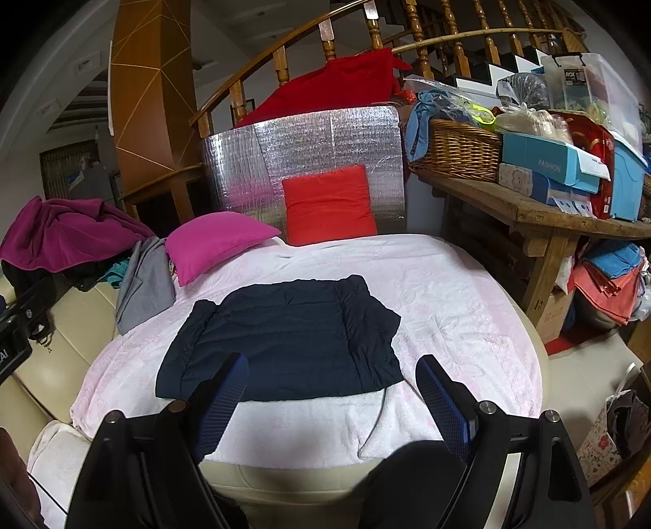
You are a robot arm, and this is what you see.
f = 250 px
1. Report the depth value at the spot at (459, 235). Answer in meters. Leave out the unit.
1.132
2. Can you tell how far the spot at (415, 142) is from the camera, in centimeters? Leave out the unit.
71.4
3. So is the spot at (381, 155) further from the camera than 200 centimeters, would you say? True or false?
False
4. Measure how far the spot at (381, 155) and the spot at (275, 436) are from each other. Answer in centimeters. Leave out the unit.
116.1
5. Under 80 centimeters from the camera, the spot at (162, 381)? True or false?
True
